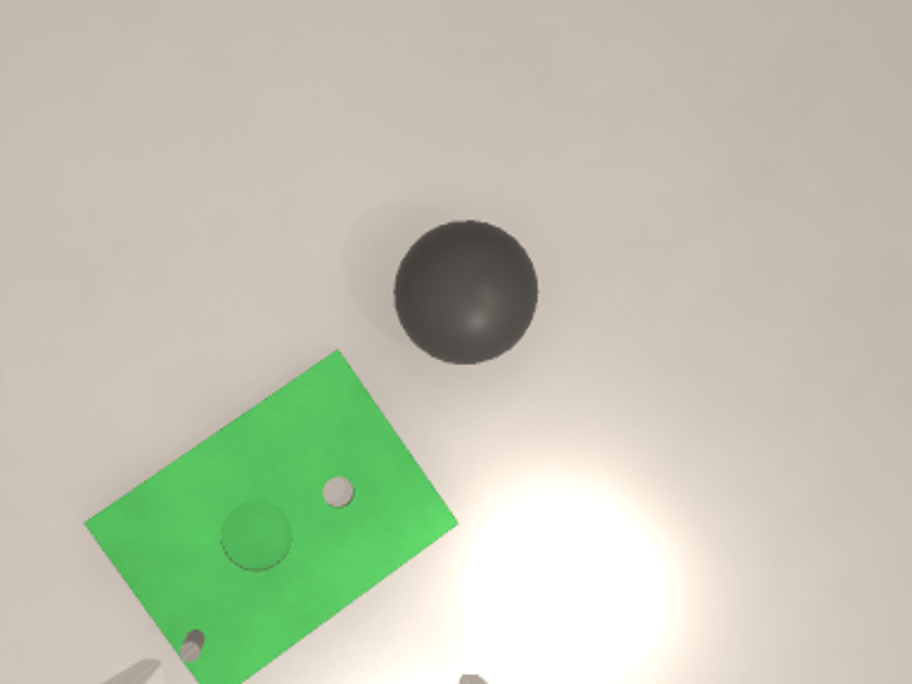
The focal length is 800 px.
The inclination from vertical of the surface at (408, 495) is 90°.
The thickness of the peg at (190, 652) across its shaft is 0.9 cm.
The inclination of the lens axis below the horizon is 76°.
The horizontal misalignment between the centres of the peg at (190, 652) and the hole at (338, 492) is 9.6 cm.
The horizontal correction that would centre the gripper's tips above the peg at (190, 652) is 6.4 cm.
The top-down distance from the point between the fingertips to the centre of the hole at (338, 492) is 3.1 cm.
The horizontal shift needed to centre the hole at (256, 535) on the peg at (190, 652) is 5.6 cm.
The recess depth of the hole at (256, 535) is 0.5 cm.
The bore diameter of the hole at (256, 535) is 3.4 cm.
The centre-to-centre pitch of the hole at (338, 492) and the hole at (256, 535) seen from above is 4.4 cm.
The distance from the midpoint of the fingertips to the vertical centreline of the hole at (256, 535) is 1.8 cm.
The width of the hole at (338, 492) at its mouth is 1.5 cm.
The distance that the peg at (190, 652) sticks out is 2.1 cm.
